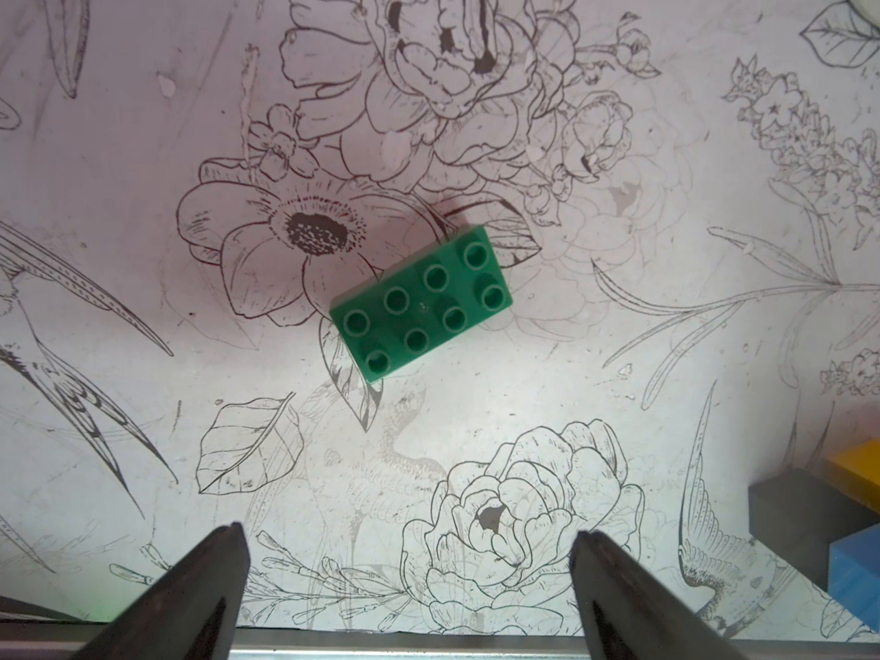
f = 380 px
Q1. Tell me the distance from the viewpoint to the dark green brick. In centimeters, please.
A1. 14.0

Q2. hand lined up w/ the dark green brick to within 2.1 cm? Answer yes or no.
A2. No.

